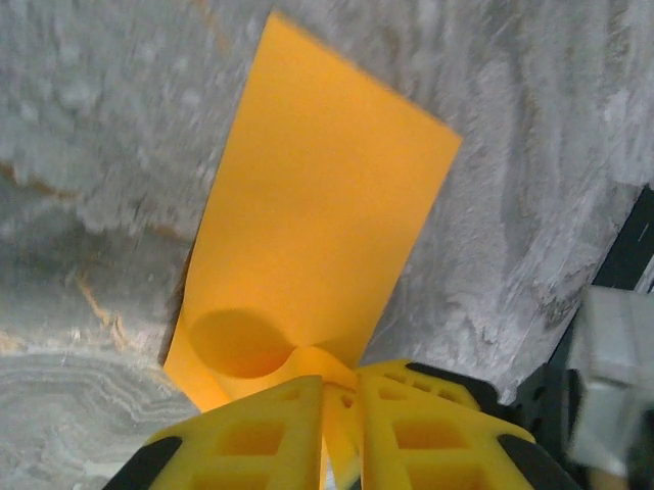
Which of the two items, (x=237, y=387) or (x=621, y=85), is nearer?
(x=237, y=387)

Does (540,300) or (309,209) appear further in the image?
(540,300)

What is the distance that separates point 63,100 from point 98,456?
0.321 feet

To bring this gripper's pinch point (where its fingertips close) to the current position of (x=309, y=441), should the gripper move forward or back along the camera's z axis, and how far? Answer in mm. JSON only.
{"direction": "back", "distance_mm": 31}

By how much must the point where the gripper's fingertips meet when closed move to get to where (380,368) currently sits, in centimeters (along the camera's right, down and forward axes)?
(2.0, 1.8, 8.0)

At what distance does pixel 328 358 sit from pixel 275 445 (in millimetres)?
91

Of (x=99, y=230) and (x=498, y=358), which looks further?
(x=498, y=358)

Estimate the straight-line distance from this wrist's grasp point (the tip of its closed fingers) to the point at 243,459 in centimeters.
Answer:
3.8

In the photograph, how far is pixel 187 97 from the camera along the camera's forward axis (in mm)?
92

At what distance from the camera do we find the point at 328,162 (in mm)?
128

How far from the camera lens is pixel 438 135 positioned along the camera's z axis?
16.1cm

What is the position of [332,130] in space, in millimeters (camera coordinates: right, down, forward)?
(0, -36, 124)

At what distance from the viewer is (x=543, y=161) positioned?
0.797ft

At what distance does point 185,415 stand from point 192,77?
104 millimetres

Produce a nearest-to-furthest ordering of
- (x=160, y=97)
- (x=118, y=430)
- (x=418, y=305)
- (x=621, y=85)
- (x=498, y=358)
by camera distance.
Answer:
1. (x=160, y=97)
2. (x=118, y=430)
3. (x=418, y=305)
4. (x=621, y=85)
5. (x=498, y=358)

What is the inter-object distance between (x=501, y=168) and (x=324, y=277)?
0.399 ft

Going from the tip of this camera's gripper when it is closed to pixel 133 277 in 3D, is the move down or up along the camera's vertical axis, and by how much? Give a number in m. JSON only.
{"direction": "up", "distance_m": 0.027}

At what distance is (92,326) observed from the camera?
0.321 ft

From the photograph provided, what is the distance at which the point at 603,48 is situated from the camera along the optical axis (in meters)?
0.24

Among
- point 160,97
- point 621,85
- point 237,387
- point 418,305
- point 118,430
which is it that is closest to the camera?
point 160,97

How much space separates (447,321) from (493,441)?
18.8cm

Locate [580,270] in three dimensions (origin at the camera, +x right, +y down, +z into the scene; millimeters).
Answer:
(265, 26, 424)

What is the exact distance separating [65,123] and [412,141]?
0.11 m

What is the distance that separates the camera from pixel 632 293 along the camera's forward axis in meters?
0.12

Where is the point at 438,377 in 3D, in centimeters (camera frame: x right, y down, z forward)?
(4.4, 5.4, 16.5)

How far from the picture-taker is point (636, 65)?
286 millimetres

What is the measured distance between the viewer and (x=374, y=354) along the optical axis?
0.651 ft
